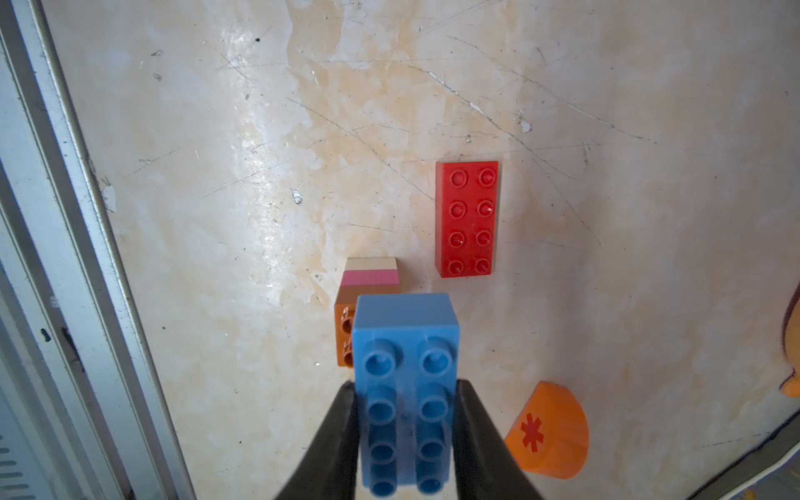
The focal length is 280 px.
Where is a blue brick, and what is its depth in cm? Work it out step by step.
Location: (404, 327)
Endpoints: (357, 396), (453, 394)
Span in the image = √((453 − 357)² + (396 − 394)²) = 96 px
Actual span ≈ 3.0 cm
Distance = focal length × actual span ÷ span in the image = 280 × 3.0 ÷ 96 = 8.8 cm
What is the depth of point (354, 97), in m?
0.156
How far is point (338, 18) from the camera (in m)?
0.145
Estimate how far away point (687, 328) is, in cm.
22.7
